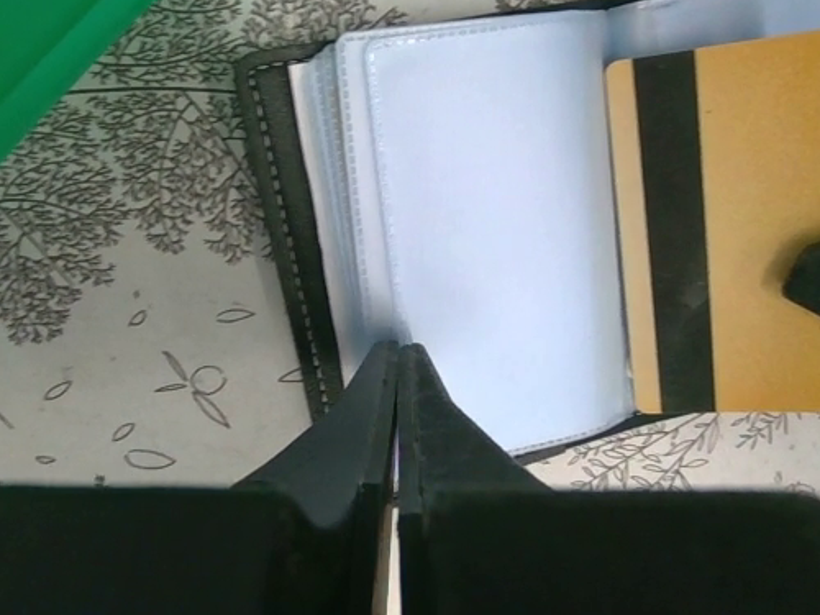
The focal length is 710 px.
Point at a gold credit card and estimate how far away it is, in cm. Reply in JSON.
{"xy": [751, 122], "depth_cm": 14.7}
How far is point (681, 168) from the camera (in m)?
0.15
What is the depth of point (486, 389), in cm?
15.6
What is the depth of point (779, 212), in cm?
15.0
